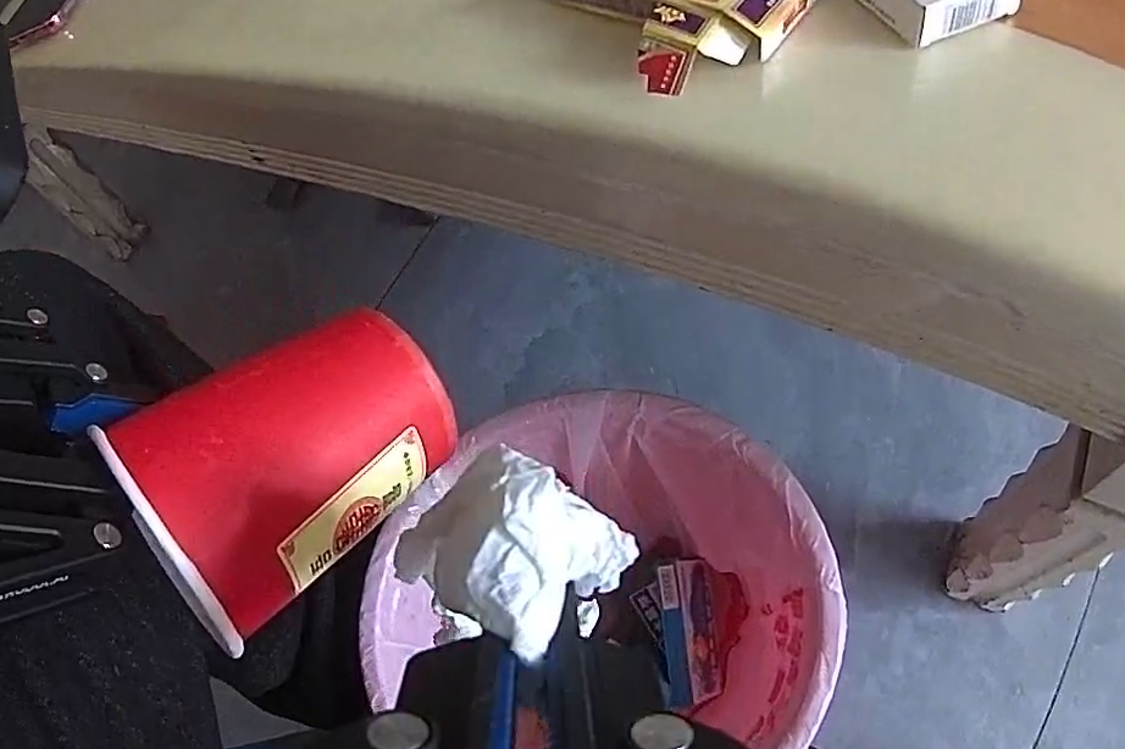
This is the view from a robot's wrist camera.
Prompt: If the left and right halves of the photo were swapped, would the cup end up in the left half?
Response: No

Prompt: If you numbered the cup and the crumpled white tissue from left to right, which would get number 1: the cup or the crumpled white tissue?
Response: The cup

Prompt: With only the camera's flash as light, would the cup receive more flash light than the crumpled white tissue?
Response: No

